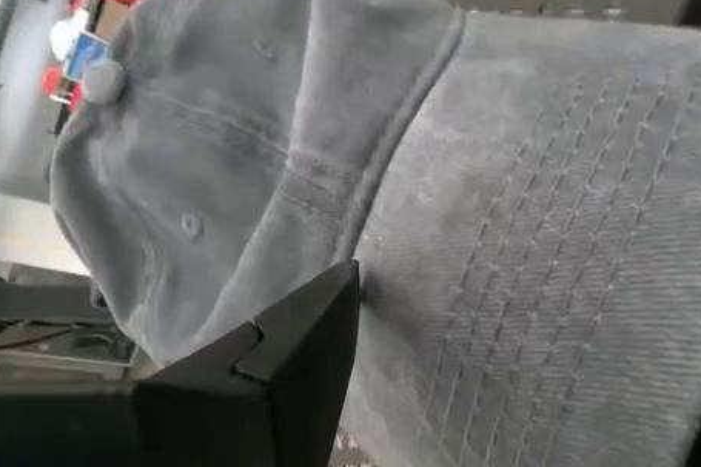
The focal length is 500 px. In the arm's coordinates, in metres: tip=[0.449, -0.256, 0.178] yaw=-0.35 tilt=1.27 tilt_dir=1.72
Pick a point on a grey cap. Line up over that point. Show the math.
Grey cap: pixel (427, 190)
Going straight down, the gripper lands at: (462, 277)
Offset right in the picture ~ 0.009 m (measured parallel to the ground, though from here the point appears left of the landing spot)
Offset up in the picture ~ 0.011 m
Picture right, in the arm's axes = (cos(yaw), sin(yaw)) = (cos(-0.35), sin(-0.35)) = (0.939, -0.343)
Picture up, in the arm's axes = (-sin(yaw), cos(yaw)) = (0.343, 0.939)
Move = offset right * picture right + offset up * picture up = 0.009 * (0.939, -0.343) + 0.011 * (0.343, 0.939) = (0.012, 0.007) m
New position = tip + move = (0.449, -0.256) + (0.012, 0.007) = (0.461, -0.249) m
Distance to move = sqrt(0.012**2 + 0.007**2) = 0.014 m
Lined up before the move (within 0.02 m)? 0.014 < 0.02, so yes
